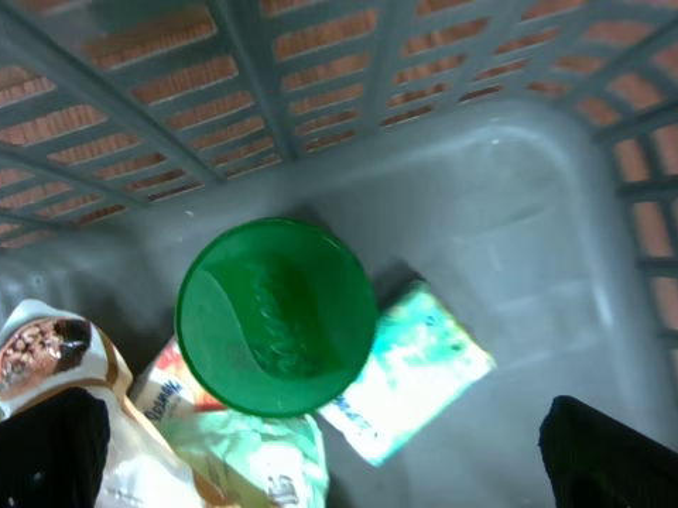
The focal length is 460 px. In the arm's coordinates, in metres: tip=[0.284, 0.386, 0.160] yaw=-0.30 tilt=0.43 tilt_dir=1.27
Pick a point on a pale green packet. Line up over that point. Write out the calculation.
Pale green packet: at (425, 364)
Where the gripper would land: (316, 353)
Offset right in the picture ≈ 0.050 m
Offset up in the picture ≈ -0.018 m
Picture right, in the arm's axes = (cos(yaw), sin(yaw)) = (cos(-0.30), sin(-0.30)) = (0.955, -0.296)
Picture up, in the arm's axes = (-sin(yaw), cos(yaw)) = (0.296, 0.955)
Move = offset right × picture right + offset up × picture up = 0.050 × (0.955, -0.296) + (-0.018) × (0.296, 0.955) = (0.042, -0.032) m
Target = tip + move = (0.284, 0.386) + (0.042, -0.032) = (0.326, 0.354) m
Length of the move = √(0.042² + (-0.032)²) = 0.053 m
Lined up before moving (within 0.02 m)? 0.053 ≥ 0.02, so no
